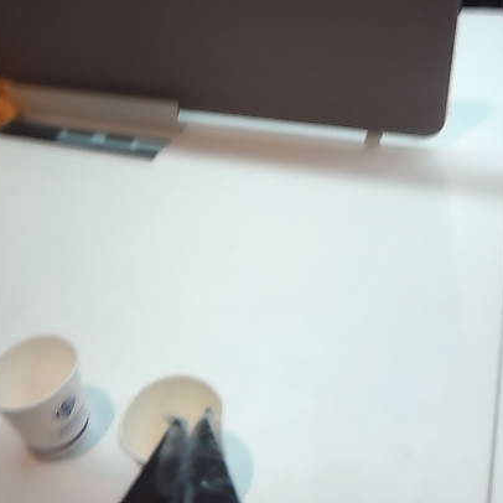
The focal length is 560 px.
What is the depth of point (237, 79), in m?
0.889
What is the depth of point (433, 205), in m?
0.729
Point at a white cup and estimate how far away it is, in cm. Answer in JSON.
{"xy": [34, 384], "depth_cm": 46.2}
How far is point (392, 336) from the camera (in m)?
0.555
